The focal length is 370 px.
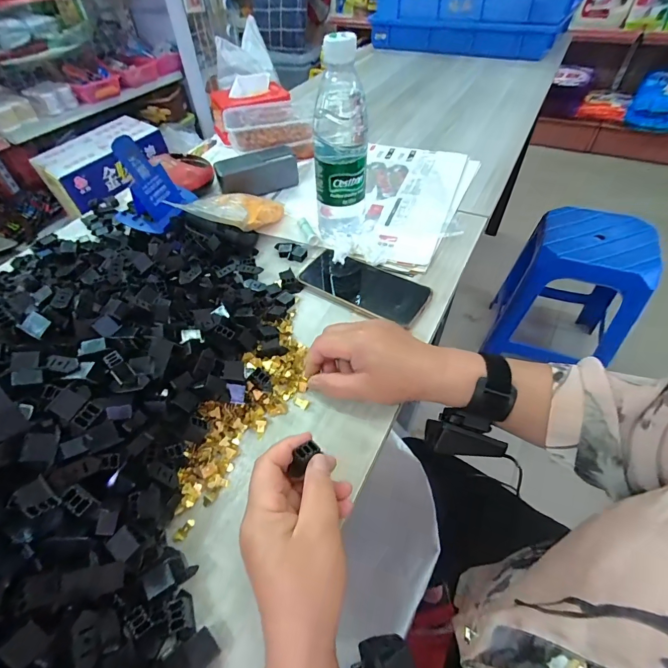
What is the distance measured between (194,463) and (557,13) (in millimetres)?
1328

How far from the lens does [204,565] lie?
268 mm

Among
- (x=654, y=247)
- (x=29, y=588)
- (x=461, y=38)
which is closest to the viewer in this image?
(x=29, y=588)

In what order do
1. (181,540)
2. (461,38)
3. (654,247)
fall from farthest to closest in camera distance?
(461,38)
(654,247)
(181,540)

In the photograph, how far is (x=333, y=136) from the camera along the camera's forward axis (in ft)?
1.450

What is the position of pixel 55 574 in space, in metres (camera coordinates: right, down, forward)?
(-0.175, 0.151, 0.217)

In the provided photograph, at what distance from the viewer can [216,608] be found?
0.253 m

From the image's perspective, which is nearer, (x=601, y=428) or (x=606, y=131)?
(x=601, y=428)

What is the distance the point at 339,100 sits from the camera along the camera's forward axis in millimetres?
412

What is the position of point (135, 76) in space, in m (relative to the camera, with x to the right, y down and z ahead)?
(-0.897, -1.153, 1.640)

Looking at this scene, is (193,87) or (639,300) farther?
(193,87)

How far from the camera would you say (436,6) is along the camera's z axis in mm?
1086

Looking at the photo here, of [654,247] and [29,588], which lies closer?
[29,588]

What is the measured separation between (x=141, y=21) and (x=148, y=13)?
0.297 feet

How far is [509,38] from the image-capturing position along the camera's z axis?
3.484 ft

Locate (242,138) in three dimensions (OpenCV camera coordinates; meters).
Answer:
(-0.163, -0.343, 0.650)

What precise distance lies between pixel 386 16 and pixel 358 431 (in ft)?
4.312

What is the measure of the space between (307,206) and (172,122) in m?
1.622

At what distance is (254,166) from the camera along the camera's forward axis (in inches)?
23.29

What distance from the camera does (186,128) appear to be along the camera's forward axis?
182.1cm

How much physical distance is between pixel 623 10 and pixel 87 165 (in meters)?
2.369

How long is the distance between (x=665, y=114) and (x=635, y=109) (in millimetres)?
127

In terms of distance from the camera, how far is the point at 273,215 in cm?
54.3
